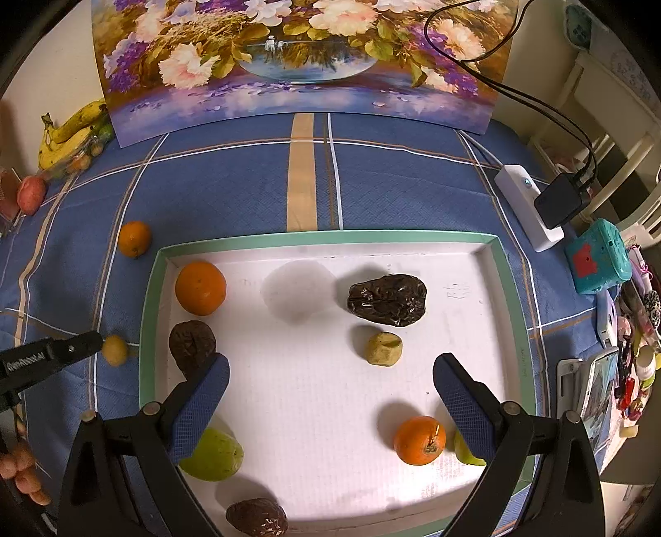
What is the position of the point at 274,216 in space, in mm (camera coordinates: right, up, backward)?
(-47, 58, -209)

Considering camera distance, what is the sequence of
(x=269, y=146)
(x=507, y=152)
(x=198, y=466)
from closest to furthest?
(x=198, y=466) < (x=269, y=146) < (x=507, y=152)

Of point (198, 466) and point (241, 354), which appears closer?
point (198, 466)

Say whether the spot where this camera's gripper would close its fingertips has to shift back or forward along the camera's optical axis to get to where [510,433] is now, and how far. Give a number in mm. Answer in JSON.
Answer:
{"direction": "back", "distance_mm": 79}

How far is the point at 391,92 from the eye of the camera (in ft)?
0.84

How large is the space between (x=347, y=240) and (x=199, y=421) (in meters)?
0.15

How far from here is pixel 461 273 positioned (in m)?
0.20

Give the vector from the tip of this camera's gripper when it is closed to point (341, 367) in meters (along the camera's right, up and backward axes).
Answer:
(0.007, -0.022, -0.041)

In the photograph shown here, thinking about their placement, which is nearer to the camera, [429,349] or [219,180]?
[429,349]

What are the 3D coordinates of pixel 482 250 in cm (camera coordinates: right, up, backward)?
(14.4, 3.1, -20.8)

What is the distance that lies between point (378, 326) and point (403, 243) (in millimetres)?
69

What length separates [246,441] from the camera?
5.75 inches

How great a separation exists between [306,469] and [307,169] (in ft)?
0.84

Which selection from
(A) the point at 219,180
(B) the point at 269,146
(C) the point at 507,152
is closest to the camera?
(A) the point at 219,180

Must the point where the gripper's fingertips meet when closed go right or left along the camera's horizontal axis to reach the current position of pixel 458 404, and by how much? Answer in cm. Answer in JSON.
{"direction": "right", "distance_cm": 4.7}

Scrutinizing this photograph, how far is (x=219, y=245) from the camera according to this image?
0.17m

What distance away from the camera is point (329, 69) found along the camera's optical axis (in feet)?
0.75

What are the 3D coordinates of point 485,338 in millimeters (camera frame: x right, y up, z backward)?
(132, -47, -183)

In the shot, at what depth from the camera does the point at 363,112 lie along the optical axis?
28.3 centimetres

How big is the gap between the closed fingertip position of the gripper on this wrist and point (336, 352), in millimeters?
47

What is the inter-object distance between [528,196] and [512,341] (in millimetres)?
184

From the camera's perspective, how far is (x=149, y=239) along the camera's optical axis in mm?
189

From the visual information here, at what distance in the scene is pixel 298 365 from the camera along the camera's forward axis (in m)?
0.17

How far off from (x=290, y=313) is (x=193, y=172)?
0.633 feet

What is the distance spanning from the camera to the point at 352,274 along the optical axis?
197 mm

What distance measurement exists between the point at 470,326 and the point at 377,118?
0.28 m

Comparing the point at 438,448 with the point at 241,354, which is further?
the point at 241,354
